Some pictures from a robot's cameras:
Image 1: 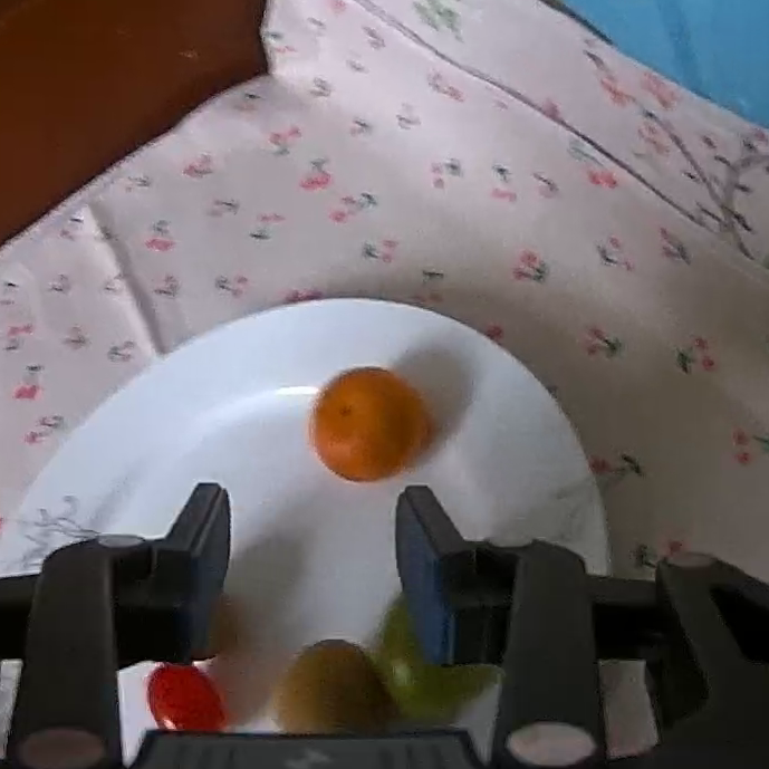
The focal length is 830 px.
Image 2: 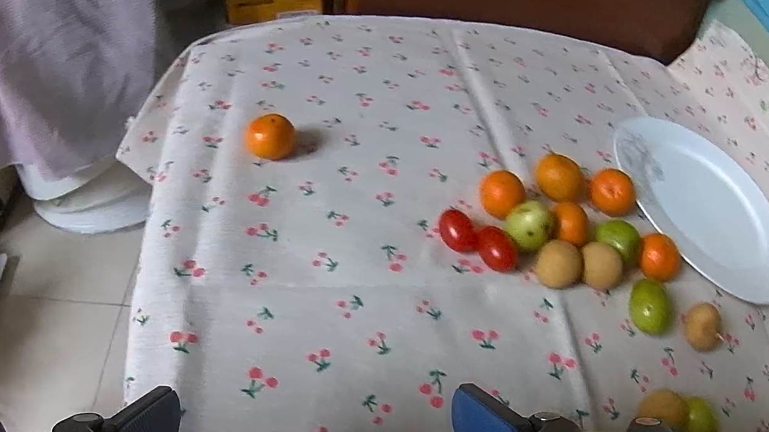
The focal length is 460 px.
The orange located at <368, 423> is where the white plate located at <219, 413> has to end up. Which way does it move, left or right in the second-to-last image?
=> right
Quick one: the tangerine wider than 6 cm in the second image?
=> no
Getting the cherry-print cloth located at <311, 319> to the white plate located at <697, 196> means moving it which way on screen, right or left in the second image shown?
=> right
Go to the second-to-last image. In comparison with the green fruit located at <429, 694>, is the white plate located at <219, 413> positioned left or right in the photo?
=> left
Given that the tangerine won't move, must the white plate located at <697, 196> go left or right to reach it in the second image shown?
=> left
